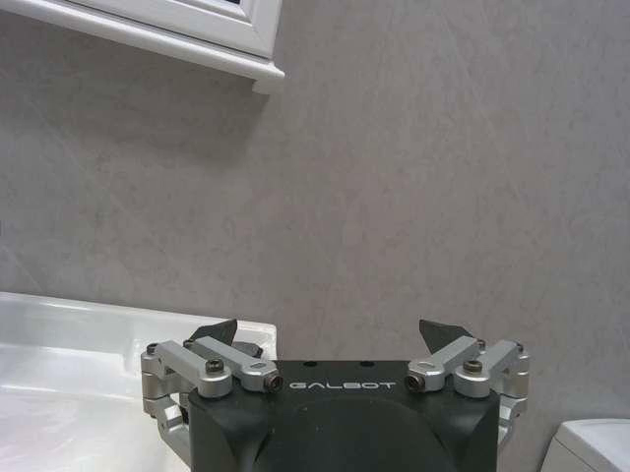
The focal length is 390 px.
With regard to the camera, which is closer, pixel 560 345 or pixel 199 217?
pixel 199 217

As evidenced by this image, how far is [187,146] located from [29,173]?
0.22 m

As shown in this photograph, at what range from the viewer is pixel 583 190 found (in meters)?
0.74

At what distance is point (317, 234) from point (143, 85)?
34.3 cm

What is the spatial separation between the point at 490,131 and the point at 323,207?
330mm

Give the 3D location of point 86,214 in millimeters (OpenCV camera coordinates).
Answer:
(-327, -35, 555)

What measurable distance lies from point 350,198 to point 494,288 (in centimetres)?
35.0

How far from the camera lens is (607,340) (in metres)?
0.83

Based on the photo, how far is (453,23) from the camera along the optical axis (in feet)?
2.02

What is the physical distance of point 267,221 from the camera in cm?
62.1

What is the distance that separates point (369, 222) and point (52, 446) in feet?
1.77

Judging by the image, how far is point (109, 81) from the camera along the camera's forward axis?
0.53 meters

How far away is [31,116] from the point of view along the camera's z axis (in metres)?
0.51

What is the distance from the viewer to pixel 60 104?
20.42 inches

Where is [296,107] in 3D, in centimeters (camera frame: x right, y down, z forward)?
(-2.0, -20.4, 59.2)

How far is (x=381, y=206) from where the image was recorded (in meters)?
0.66

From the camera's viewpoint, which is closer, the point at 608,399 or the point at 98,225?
the point at 98,225

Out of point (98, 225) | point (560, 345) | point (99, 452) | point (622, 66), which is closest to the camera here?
point (99, 452)

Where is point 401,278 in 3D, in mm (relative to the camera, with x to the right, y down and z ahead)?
(166, 73, 696)

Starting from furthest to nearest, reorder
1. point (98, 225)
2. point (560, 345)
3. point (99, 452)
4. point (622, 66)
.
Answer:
1. point (560, 345)
2. point (622, 66)
3. point (98, 225)
4. point (99, 452)

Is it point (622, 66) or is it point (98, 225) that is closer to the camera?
point (98, 225)

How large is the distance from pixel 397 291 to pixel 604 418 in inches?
24.68

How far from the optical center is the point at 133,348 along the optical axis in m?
0.57
